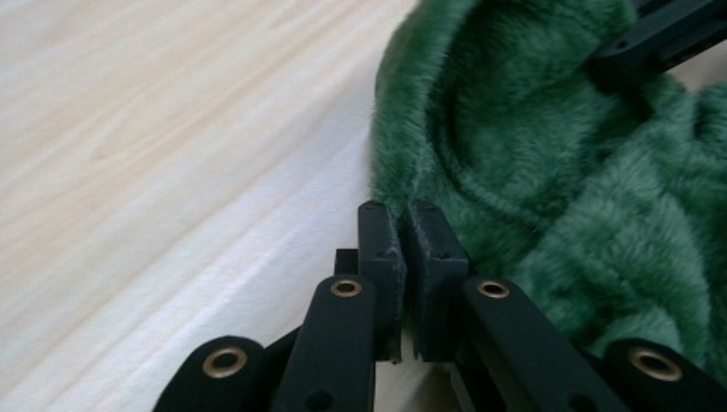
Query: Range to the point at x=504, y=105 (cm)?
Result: Maybe 14.1 cm.
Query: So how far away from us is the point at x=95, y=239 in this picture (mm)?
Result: Somewhere near 134 mm.
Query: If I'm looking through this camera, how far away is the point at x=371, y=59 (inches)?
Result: Looks like 7.1 in.
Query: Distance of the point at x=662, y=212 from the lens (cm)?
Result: Estimated at 9.9 cm.
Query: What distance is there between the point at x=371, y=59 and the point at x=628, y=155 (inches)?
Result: Roughly 4.6 in.
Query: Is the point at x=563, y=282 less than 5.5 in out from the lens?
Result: yes
